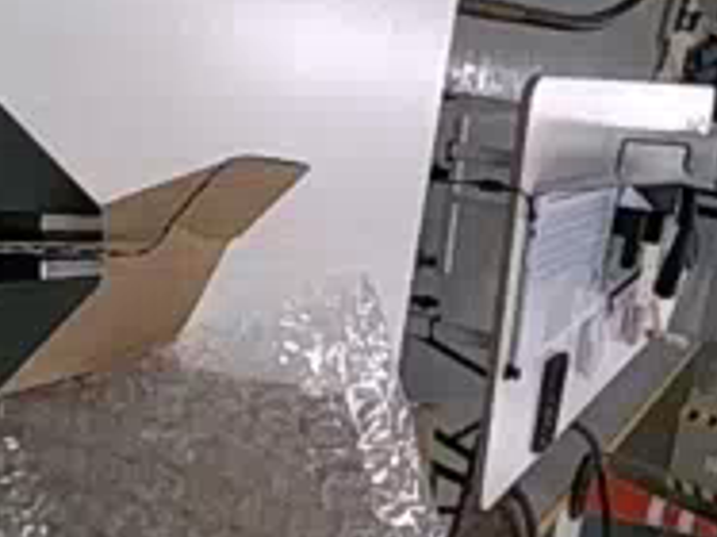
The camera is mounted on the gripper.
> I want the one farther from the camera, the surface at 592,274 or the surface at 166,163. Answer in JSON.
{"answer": "surface at 592,274"}
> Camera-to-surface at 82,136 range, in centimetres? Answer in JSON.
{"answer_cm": 32.9}
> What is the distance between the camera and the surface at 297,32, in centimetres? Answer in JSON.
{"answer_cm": 41.5}
